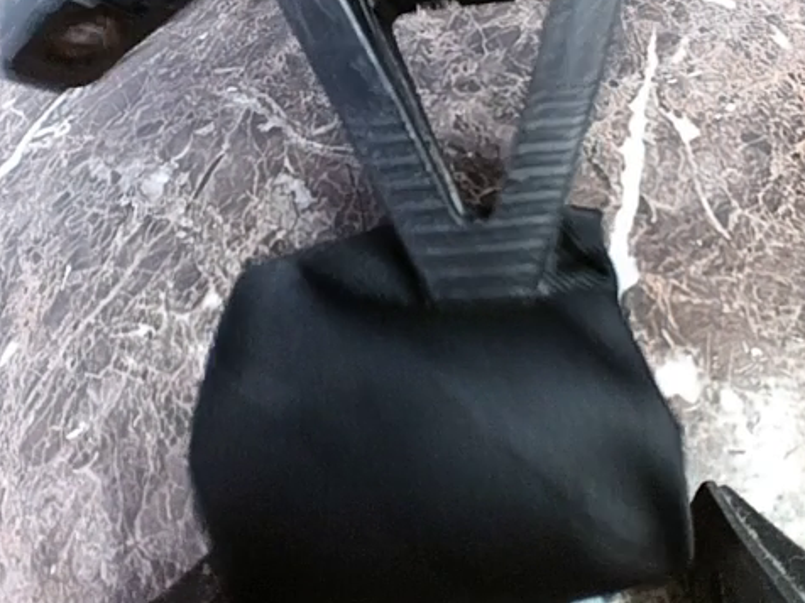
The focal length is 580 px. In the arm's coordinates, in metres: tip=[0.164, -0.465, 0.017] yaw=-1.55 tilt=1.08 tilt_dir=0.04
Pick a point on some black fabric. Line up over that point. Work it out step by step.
Black fabric: pixel (443, 487)
Going straight down, the gripper lands at: (501, 527)
Error right in the image ≈ -0.007 m
Error up in the image ≈ 0.002 m
Image right, in the arm's axes = (cos(yaw), sin(yaw)) = (cos(-1.55), sin(-1.55)) = (0.021, -1.000)
Image up, in the arm's axes = (-sin(yaw), cos(yaw)) = (1.000, 0.021)
Move = error right × image right + error up × image up = -0.007 × (0.021, -1.000) + 0.002 × (1.000, 0.021) = (0.002, 0.007) m
Goal = tip + move = (0.164, -0.465) + (0.002, 0.007) = (0.166, -0.458) m
Distance to move = √(0.002² + 0.007²) = 0.007 m
Already lined up (within 0.02 m)? 0.007 < 0.02, so yes
